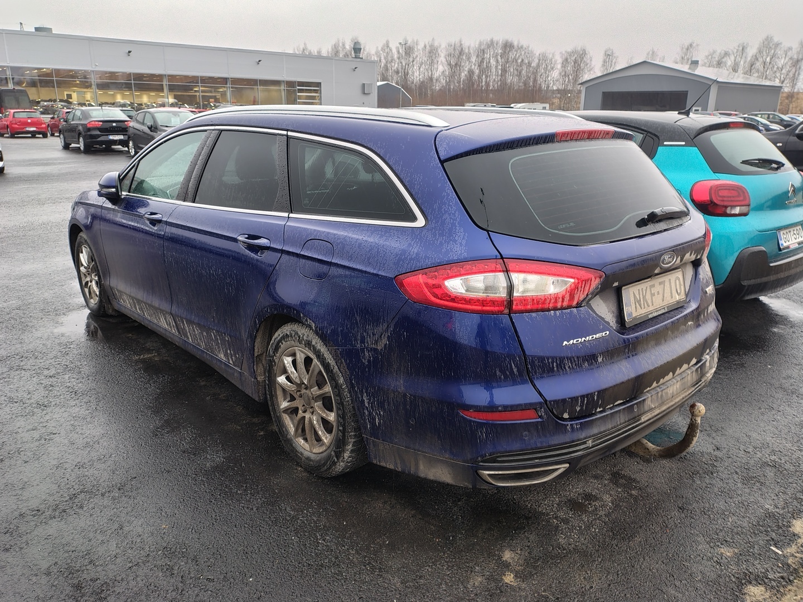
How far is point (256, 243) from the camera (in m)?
2.365
